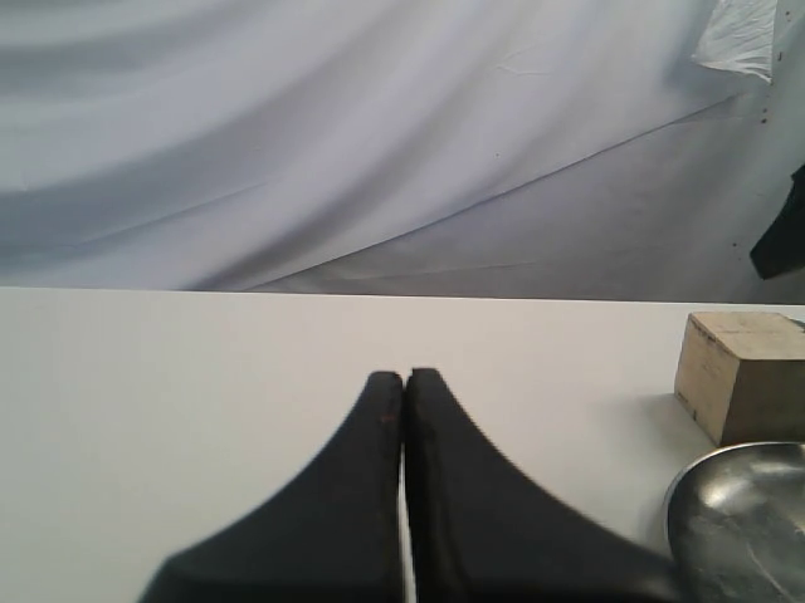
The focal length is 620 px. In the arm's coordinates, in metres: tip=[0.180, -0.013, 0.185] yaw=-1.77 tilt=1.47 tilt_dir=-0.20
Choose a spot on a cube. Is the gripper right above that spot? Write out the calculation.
Cube: at (743, 378)
Going straight down, the gripper lands: below the image
Gap right in the image ~ 0.235 m
Gap up in the image ~ 0.252 m
Image right, in the arm's axes = (cos(yaw), sin(yaw)) = (cos(-1.77), sin(-1.77)) = (-0.198, -0.980)
Image up, in the arm's axes = (-sin(yaw), cos(yaw)) = (0.980, -0.198)
Move = gap right * image right + gap up * image up = 0.235 * (-0.198, -0.980) + 0.252 * (0.980, -0.198) = (0.200, -0.280) m
Goal = tip + move = (0.180, -0.013) + (0.200, -0.280) = (0.380, -0.293) m
Length of the move = sqrt(0.200**2 + (-0.280)**2) = 0.344 m
Lined up (within 0.02 m)? 0.344 >= 0.02, so no
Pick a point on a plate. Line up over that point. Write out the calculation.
Plate: at (743, 529)
Going straight down, the gripper lands: below the image
Gap right in the image ~ 0.211 m
Gap up in the image ~ 0.173 m
Image right, in the arm's axes = (cos(yaw), sin(yaw)) = (cos(-1.77), sin(-1.77)) = (-0.198, -0.980)
Image up, in the arm's axes = (-sin(yaw), cos(yaw)) = (0.980, -0.198)
Move = gap right * image right + gap up * image up = 0.211 * (-0.198, -0.980) + 0.173 * (0.980, -0.198) = (0.128, -0.241) m
Goal = tip + move = (0.180, -0.013) + (0.128, -0.241) = (0.308, -0.254) m
Length of the move = sqrt(0.128**2 + (-0.241)**2) = 0.273 m
Already lined up (within 0.02 m)? 0.273 >= 0.02, so no
